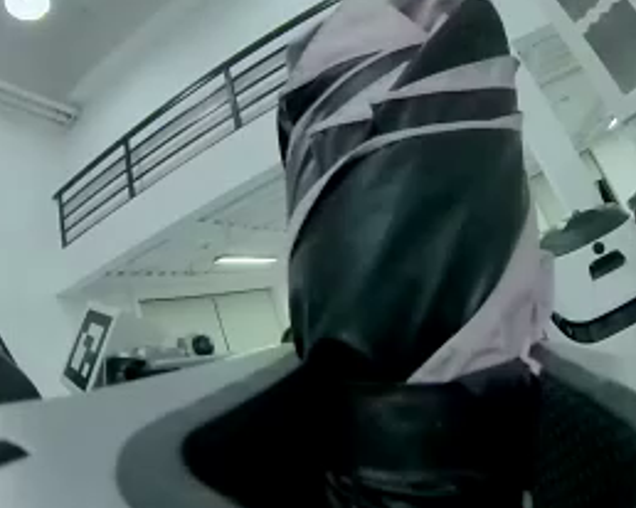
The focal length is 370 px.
depth reading for the umbrella seen at x=403, y=191 (metres): 0.09
depth reading for the spot at x=80, y=247 (metres): 3.96
depth reading for the spot at x=213, y=90 (metres): 3.41
depth reading for the spot at x=306, y=198 (metres): 0.10
depth reading for the spot at x=173, y=134 (metres): 3.60
depth reading for the spot at x=430, y=65 (metres): 0.08
